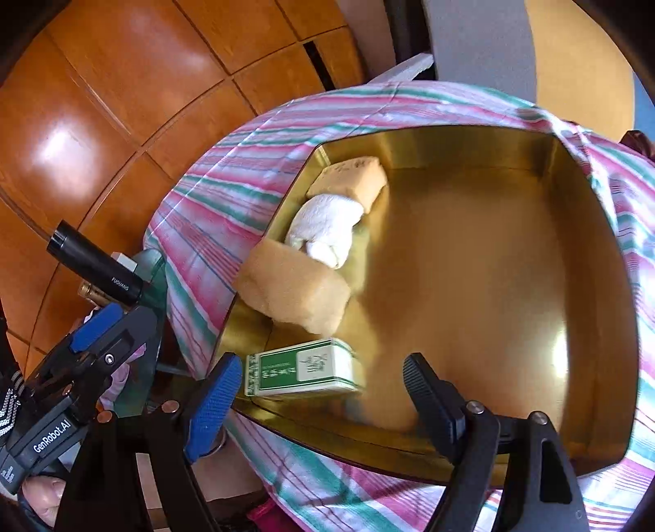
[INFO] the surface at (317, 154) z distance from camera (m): 0.257
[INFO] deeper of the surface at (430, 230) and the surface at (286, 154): surface at (286, 154)
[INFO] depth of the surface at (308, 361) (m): 0.151
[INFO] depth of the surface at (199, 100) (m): 0.576
